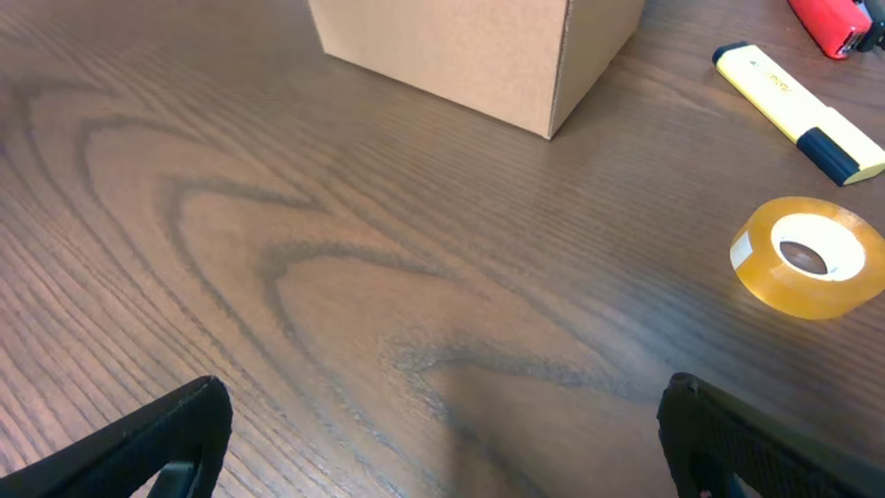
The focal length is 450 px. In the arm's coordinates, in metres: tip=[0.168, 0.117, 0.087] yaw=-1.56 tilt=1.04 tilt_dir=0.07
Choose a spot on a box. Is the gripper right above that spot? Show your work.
Box: at (512, 56)
Where the gripper would land: (463, 478)
Offset right in the image ~ 0.034 m
Offset up in the image ~ 0.197 m
Image right, in the arm's axes = (cos(yaw), sin(yaw)) = (cos(-1.56), sin(-1.56)) = (0.011, -1.000)
Image up, in the arm's axes = (-sin(yaw), cos(yaw)) = (1.000, 0.011)
Move = offset right * image right + offset up * image up = 0.034 * (0.011, -1.000) + 0.197 * (1.000, 0.011) = (0.197, -0.032) m
Goal = tip + move = (0.168, 0.117) + (0.197, -0.032) = (0.365, 0.085) m
Distance to move = sqrt(0.197**2 + (-0.032)**2) = 0.200 m
Lined up (within 0.02 m)? 0.200 >= 0.02, so no
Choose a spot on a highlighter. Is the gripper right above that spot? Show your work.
Highlighter: at (840, 150)
Where the gripper would land: (463, 478)
Offset right in the image ~ 0.200 m
Offset up in the image ~ 0.149 m
Image right, in the arm's axes = (cos(yaw), sin(yaw)) = (cos(-1.56), sin(-1.56)) = (0.011, -1.000)
Image up, in the arm's axes = (-sin(yaw), cos(yaw)) = (1.000, 0.011)
Move = offset right * image right + offset up * image up = 0.200 * (0.011, -1.000) + 0.149 * (1.000, 0.011) = (0.151, -0.198) m
Goal = tip + move = (0.168, 0.117) + (0.151, -0.198) = (0.319, -0.081) m
Distance to move = sqrt(0.151**2 + (-0.198)**2) = 0.249 m
Lined up (within 0.02 m)? 0.249 >= 0.02, so no
